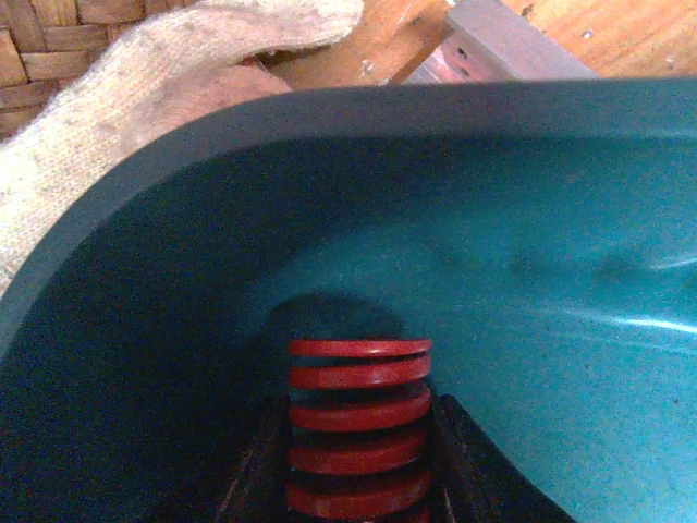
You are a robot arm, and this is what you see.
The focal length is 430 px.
Comparing how far the large spring at (359, 382) and the spot at (332, 29) are from the camera, the nearer is the large spring at (359, 382).
Measured from the camera, the farther of the spot at (459, 315) and the spot at (280, 72) is the spot at (280, 72).
The teal bin at (545, 272) lies at roughly 82 mm from the camera.
Of the spot at (151, 33) and the spot at (351, 466), the one sitting further away is the spot at (151, 33).
Along the camera's viewing axis, the spot at (34, 40) is 94 mm out.
By my estimate, the spot at (460, 41) is 90 mm from the camera.
